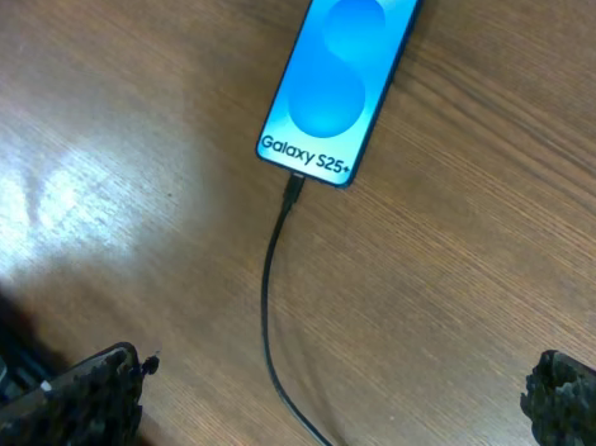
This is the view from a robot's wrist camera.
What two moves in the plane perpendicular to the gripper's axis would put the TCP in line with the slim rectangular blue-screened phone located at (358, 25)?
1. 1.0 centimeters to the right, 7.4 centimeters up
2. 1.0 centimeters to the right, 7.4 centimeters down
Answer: 1.
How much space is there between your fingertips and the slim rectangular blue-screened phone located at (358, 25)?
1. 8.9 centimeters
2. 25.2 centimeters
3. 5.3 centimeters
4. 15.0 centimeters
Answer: 2.
